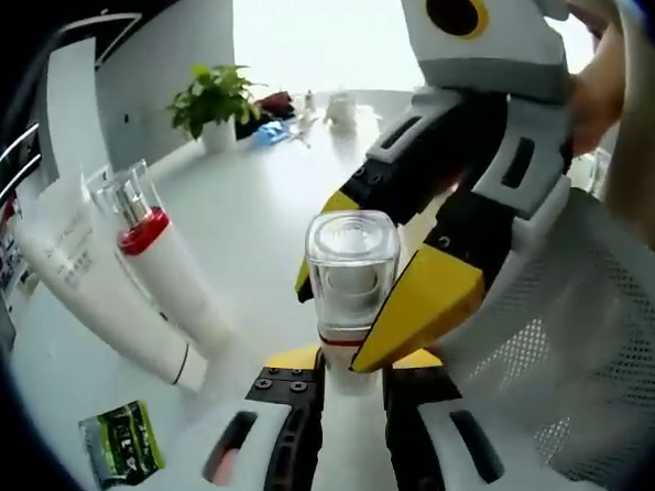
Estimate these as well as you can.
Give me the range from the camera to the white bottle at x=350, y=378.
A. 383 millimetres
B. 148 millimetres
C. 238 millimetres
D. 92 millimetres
D

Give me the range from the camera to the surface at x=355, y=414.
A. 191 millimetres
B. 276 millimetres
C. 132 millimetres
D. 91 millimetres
C

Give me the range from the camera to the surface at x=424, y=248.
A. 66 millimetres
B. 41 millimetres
A

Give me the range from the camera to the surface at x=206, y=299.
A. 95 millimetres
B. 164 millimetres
B

